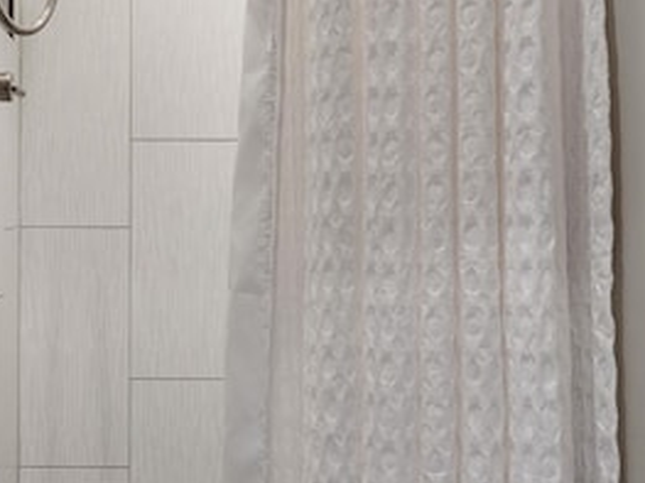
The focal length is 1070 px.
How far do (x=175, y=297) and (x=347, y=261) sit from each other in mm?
841

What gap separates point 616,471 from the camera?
3.24ft

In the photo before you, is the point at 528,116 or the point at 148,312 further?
the point at 148,312

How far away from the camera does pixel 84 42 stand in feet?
5.63

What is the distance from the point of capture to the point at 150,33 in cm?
173

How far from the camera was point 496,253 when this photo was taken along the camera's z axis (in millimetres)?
942

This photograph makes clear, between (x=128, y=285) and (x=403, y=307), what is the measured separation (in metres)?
0.88

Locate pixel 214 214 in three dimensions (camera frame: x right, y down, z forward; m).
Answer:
(-0.18, -0.04, 1.76)

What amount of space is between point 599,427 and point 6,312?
0.93 metres

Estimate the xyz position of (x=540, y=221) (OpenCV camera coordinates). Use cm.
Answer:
(18, -2, 94)

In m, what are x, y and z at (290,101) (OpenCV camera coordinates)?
(-0.03, -0.13, 0.99)

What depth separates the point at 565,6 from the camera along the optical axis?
99cm

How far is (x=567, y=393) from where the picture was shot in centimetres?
95

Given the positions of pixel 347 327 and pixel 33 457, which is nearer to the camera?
pixel 347 327

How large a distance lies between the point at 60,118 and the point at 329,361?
93cm

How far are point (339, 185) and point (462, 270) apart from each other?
13 centimetres

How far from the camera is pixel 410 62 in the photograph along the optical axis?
94cm

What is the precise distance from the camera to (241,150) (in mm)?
992

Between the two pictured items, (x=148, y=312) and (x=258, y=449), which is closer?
(x=258, y=449)

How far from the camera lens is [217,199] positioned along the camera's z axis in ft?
5.76

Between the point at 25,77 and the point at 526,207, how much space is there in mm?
1032
